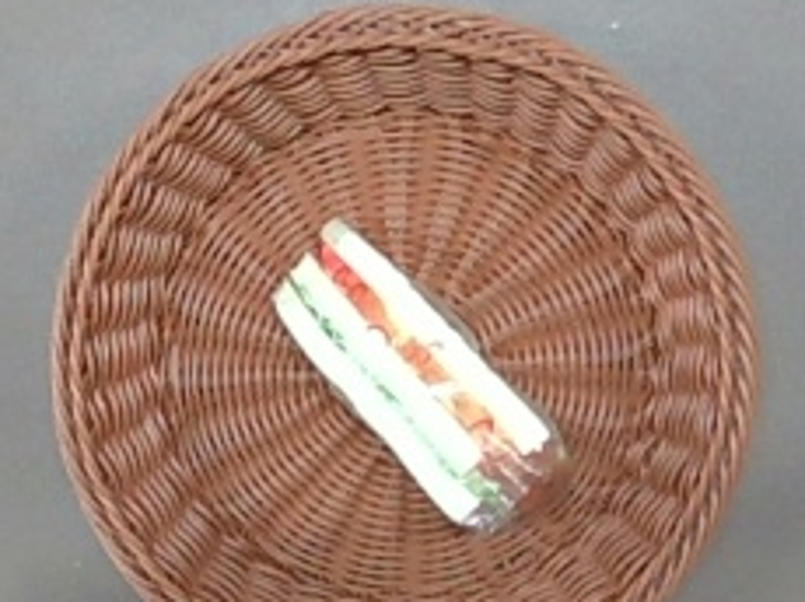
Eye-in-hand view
The longer of the sandwich and the round reddish-brown wicker basket located at [173, 509] in real life is the round reddish-brown wicker basket.
Which way the sandwich moves to reach the round reddish-brown wicker basket located at [173, 509], left or right in the image: left.
Sliding the sandwich over to the round reddish-brown wicker basket located at [173, 509] would move it in the image in this vertical direction: down.
